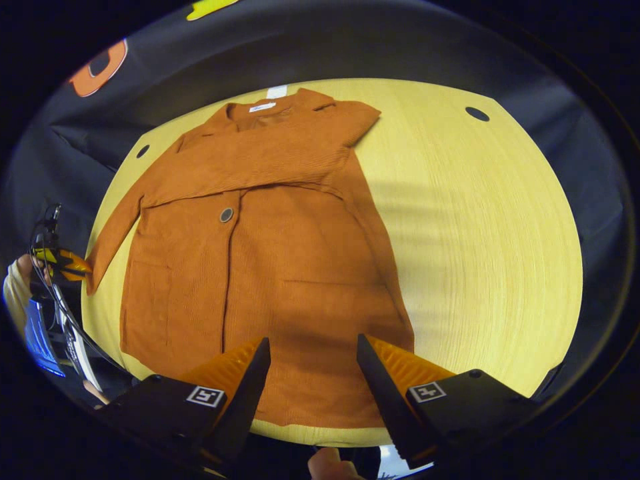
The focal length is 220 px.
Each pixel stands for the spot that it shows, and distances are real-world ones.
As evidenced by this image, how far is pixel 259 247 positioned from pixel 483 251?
269mm

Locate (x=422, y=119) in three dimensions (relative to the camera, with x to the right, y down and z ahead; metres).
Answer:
(0.182, -0.242, 0.290)

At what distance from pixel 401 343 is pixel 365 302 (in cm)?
6.3

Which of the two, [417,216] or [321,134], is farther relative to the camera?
[321,134]

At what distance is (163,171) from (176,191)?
4.08 inches

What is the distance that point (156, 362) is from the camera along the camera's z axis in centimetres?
21.0

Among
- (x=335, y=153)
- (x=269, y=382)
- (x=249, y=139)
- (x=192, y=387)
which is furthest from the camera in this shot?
(x=249, y=139)

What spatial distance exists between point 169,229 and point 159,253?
0.047 metres

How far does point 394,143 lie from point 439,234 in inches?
6.64

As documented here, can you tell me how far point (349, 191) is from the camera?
0.794 feet

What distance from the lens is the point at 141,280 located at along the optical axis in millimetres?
263

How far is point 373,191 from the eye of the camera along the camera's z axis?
254 mm

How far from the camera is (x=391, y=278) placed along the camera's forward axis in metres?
0.206

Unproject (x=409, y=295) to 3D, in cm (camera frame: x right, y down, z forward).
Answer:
(9.4, 6.5, 20.4)

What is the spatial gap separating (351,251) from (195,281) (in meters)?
0.203

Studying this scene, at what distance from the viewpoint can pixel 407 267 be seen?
8.47 inches

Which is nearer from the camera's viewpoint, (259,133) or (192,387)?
(192,387)

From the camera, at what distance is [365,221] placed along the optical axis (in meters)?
0.230

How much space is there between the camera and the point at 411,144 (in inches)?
10.71

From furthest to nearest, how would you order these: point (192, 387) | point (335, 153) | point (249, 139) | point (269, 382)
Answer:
point (249, 139) > point (335, 153) > point (269, 382) > point (192, 387)

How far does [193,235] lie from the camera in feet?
0.869

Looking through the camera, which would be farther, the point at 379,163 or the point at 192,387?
the point at 379,163

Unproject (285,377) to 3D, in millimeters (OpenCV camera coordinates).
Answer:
(-36, 169, 186)
